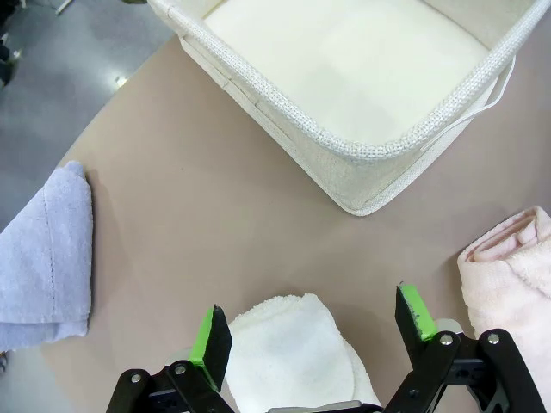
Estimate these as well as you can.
### How far from the white towel at pixel (287, 357) is the point at (25, 95)? Give it in centimetres.
273.3 cm

### Compare the depth of the point at (421, 278) and the point at (206, 120). Which is farther?
The point at (206, 120)

### If I drew a straight line from the point at (206, 120) to the point at (494, 236), how long would it be? Give it in centimetres.
27.4 cm

### Work out whether the white towel at pixel (287, 357) or the point at (60, 218) is the more distant one.
The point at (60, 218)

### If you measured straight from the point at (252, 193) to the point at (421, 278) with a ruler, what would you get? Give it in centimetres.
15.5 cm

